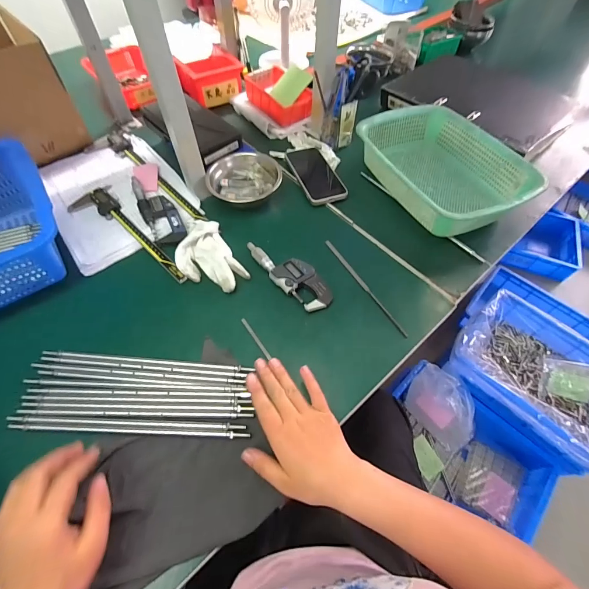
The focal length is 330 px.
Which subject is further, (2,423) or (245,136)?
(245,136)

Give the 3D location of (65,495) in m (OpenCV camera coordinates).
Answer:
(-0.195, 0.170, 0.304)

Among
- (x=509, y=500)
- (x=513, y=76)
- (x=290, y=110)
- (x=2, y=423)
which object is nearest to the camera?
(x=2, y=423)

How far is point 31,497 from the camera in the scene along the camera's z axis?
0.295 meters

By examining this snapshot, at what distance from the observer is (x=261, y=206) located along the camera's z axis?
1.977 feet

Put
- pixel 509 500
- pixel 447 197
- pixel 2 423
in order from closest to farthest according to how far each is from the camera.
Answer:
pixel 2 423
pixel 447 197
pixel 509 500

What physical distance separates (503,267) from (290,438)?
1.215 metres

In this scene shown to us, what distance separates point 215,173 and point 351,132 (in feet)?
0.947

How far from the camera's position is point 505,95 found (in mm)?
1708

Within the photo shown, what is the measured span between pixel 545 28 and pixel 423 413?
6.026 ft

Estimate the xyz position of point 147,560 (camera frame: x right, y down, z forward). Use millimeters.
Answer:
(-136, 246, 334)

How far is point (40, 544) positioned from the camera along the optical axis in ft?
0.916

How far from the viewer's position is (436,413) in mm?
901

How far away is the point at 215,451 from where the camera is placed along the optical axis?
37.9 centimetres

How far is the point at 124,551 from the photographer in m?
0.337

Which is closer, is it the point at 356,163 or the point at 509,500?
the point at 356,163

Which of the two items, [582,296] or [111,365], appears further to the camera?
[582,296]

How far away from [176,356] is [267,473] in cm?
19.2

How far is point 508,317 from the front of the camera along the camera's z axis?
97.8 centimetres

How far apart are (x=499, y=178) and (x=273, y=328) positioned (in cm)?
47.8

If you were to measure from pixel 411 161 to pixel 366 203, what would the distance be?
0.153 metres

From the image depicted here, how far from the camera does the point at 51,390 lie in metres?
0.417

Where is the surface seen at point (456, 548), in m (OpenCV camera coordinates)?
(0.139, 0.214, 0.296)
